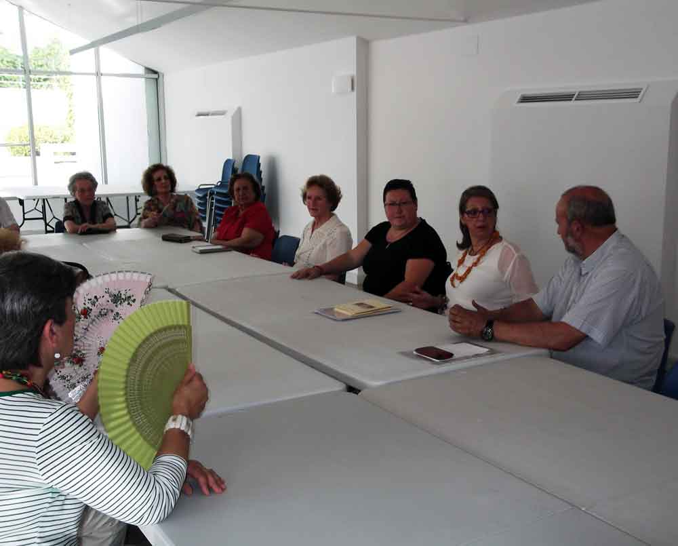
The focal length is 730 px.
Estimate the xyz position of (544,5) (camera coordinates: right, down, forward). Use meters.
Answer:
(1.48, -1.93, 5.23)

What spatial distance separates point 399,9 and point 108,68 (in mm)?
7236

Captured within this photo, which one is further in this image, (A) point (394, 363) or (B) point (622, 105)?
(B) point (622, 105)

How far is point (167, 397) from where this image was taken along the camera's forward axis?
1.53m

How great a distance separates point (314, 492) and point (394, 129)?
5726 mm

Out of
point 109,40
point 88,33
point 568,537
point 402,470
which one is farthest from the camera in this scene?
point 88,33

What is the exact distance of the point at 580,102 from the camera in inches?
199

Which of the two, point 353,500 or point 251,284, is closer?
point 353,500

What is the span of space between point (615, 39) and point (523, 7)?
0.79m

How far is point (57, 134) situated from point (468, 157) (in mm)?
7959

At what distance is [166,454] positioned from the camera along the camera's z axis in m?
1.43

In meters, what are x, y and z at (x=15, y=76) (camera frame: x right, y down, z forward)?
(-4.93, -3.00, 11.08)

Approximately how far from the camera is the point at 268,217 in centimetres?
550

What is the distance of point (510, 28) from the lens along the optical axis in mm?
5629

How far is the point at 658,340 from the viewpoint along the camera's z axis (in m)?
2.64

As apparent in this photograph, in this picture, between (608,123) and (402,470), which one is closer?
(402,470)

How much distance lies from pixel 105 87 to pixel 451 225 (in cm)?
772

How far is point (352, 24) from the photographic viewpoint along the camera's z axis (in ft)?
22.6

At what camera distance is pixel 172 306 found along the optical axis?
1.49m

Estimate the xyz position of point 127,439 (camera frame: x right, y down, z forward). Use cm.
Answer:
(-42, 33, 146)

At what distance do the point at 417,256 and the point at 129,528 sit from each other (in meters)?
2.02

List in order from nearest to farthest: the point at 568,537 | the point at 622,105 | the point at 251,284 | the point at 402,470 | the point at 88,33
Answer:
the point at 568,537 → the point at 402,470 → the point at 251,284 → the point at 622,105 → the point at 88,33

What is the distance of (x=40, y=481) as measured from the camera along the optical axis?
1.27 metres
